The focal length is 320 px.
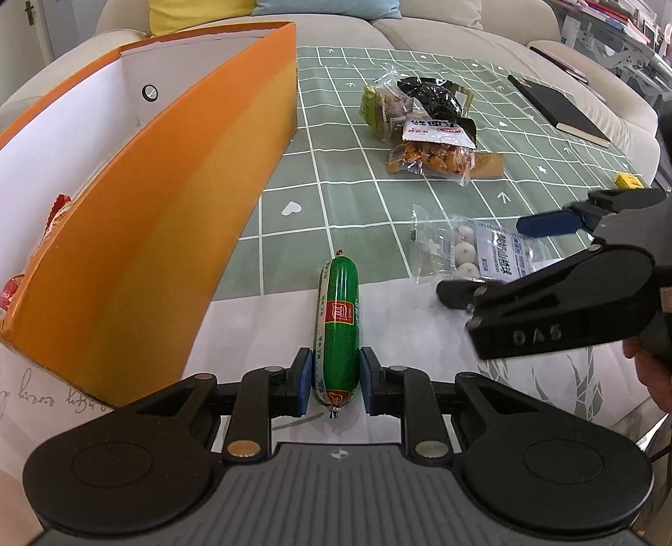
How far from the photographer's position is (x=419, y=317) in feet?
0.607

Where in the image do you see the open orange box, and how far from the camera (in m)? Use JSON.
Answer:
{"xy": [166, 199], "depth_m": 0.120}

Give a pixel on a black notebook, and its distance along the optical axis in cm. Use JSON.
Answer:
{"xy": [561, 109], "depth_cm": 41.5}

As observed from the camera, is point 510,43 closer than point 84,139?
No

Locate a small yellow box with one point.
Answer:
[628, 181]

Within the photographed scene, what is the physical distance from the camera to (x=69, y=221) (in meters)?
0.069

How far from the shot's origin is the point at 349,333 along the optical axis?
0.148m

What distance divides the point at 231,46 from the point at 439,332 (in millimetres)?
298

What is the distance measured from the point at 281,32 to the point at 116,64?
207 mm

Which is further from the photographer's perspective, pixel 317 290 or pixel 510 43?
pixel 510 43

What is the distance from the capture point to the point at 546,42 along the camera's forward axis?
2.817 ft

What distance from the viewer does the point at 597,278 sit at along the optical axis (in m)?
0.097

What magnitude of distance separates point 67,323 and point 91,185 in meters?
0.044

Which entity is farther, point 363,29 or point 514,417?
point 363,29

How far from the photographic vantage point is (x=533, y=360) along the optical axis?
0.170 metres

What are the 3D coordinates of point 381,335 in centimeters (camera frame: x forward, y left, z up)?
(17.8, -2.6, -3.5)

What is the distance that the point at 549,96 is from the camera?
1.458ft

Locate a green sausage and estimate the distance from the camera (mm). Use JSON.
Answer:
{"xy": [338, 319], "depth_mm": 151}

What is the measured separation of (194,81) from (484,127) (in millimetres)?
336

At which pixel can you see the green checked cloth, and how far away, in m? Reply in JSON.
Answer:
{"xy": [338, 186], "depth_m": 0.249}

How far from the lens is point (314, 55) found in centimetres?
47.1

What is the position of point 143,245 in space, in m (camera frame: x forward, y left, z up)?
(0.110, 0.076, 0.011)
